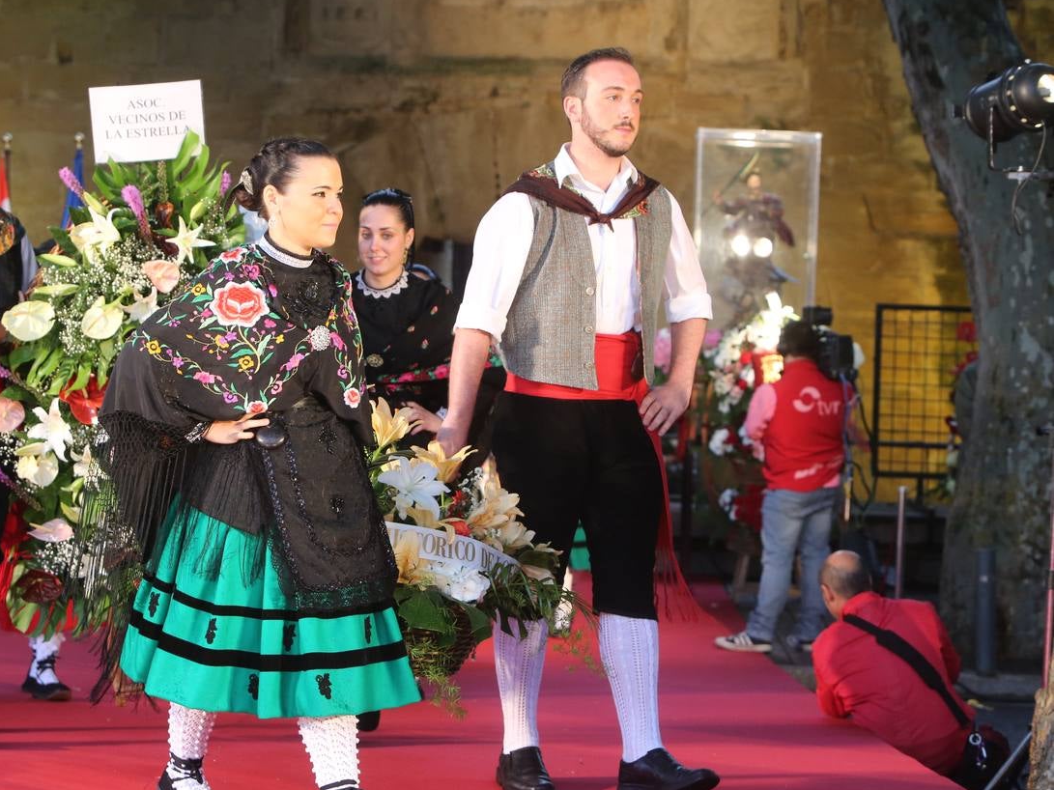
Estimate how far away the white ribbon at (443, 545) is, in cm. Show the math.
Edge pixels: (388, 534), (515, 562)
True span ≈ 31.2 cm
Apparent span = √((515 - 388)² + (562 - 534)²) = 130 px
Focal length ≈ 1760 px
Distance from the camera = focal length · true span / apparent span = 1760 · 31.2 / 130 = 422.4 cm
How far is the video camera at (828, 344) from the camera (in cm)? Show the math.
Edge pixels: (819, 305), (845, 382)
True span ≈ 38.5 cm
Apparent span = √((845 - 819)² + (382 - 305)²) = 81 px
Distance from the camera = focal length · true span / apparent span = 1760 · 38.5 / 81 = 836.5 cm
